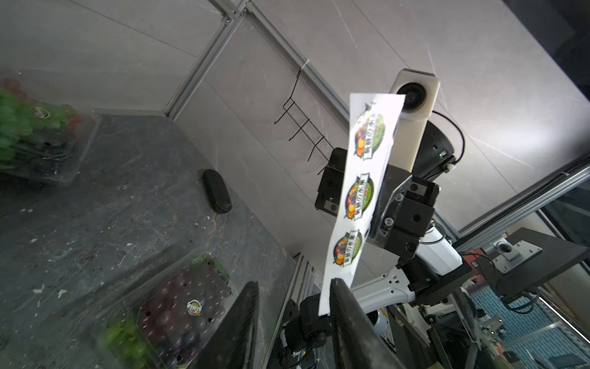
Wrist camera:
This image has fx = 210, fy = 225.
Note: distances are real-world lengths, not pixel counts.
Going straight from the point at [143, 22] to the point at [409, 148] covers 668 mm.
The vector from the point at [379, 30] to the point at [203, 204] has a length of 722 mm.
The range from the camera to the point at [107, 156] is 488 mm.
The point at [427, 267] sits 436 mm from the camera.
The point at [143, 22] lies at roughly 511 mm from the camera.
